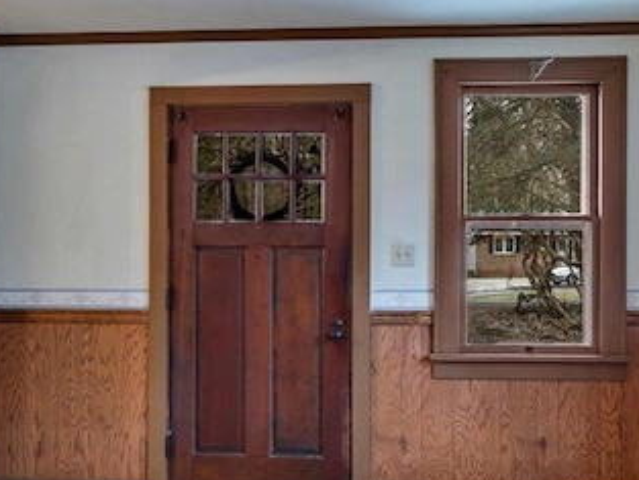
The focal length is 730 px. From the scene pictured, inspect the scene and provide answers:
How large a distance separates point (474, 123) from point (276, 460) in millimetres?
2035

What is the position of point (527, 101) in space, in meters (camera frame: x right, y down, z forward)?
(1.08, -0.72, 3.85)

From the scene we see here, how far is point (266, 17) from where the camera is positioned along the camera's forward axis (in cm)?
365

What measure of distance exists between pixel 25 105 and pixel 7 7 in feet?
1.90

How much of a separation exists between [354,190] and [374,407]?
1.12m

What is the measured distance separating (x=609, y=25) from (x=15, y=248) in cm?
328

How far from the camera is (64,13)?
3.56 metres

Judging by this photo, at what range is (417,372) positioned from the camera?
12.3ft

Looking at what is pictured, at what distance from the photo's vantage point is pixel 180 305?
3.86 m

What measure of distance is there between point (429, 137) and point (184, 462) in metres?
2.12

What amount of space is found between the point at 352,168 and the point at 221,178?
0.69 meters

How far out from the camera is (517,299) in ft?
12.6

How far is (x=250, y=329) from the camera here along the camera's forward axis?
3839 mm

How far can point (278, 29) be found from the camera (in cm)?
380

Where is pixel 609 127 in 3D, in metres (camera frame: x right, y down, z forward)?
(1.45, -0.56, 3.74)

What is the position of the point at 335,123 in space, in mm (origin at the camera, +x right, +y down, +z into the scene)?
(83, -604, 3841)

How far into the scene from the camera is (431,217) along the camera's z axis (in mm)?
3782

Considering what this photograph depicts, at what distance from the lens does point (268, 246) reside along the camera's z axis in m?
3.84
